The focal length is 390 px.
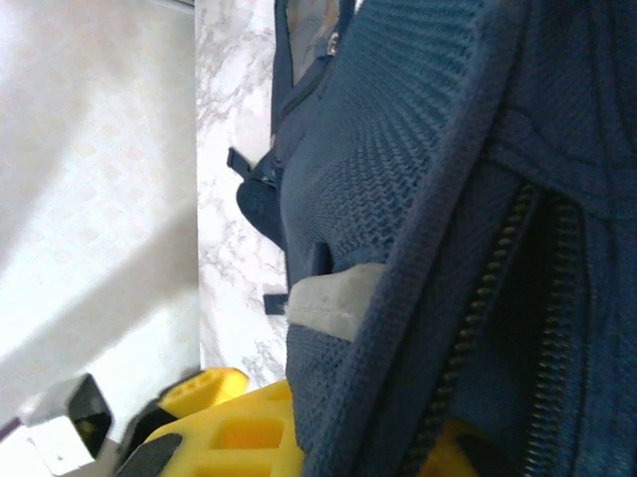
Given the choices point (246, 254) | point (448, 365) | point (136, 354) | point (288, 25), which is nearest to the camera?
point (448, 365)

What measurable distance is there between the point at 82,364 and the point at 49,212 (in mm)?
250

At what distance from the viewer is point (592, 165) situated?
6.2 cm

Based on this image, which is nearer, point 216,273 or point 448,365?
point 448,365

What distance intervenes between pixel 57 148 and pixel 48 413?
1.632 feet

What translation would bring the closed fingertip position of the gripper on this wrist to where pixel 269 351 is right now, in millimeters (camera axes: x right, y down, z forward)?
(-61, 100, 391)

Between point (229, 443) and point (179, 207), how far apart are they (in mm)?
691

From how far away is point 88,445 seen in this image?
9.10 inches

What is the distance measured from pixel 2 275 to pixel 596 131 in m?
0.706

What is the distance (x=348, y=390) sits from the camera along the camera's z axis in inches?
2.02

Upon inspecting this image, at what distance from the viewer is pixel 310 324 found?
0.069 metres

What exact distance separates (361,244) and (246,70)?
19.28 inches

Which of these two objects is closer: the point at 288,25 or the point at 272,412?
the point at 272,412

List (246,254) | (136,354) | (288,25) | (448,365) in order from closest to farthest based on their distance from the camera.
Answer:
1. (448,365)
2. (288,25)
3. (246,254)
4. (136,354)

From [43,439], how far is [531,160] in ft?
0.921

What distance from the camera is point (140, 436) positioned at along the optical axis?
0.898 feet

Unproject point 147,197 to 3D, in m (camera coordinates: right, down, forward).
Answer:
(-0.295, -0.077, 0.675)

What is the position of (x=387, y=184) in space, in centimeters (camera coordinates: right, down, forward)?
(1.2, -1.0, 6.8)

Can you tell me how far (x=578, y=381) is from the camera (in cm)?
6.5

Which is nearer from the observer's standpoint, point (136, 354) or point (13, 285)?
point (13, 285)

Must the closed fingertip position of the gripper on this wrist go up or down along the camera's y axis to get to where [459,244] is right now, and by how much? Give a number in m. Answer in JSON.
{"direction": "up", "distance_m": 0.036}

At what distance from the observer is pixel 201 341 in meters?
0.670

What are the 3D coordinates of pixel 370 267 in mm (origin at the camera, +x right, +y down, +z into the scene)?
(8, 4, 60)

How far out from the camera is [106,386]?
66.0 cm

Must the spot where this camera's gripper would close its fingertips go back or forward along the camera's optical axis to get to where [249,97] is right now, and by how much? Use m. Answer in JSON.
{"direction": "forward", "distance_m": 0.400}

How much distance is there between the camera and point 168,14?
2.197 ft

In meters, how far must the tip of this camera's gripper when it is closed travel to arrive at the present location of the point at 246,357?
0.470
